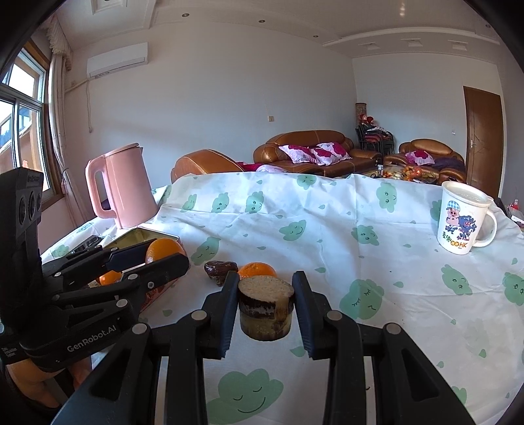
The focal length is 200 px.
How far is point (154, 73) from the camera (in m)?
1.673
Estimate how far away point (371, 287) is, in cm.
19.2
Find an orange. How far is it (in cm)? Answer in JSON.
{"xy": [164, 247], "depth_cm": 14.9}
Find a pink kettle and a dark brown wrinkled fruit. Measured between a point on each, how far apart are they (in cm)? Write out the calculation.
Pink kettle: pixel (122, 168), depth ~ 40.7 cm
Dark brown wrinkled fruit: pixel (217, 270), depth ~ 23.1 cm
Offset across the image ~ 36.5 cm
Depth offset = 40.7 - 23.1 = 17.6 cm
Distance = sqrt(offset across the image**2 + depth offset**2) = sqrt(36.5**2 + 17.6**2) = 40.5 cm
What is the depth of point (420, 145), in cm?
262.0
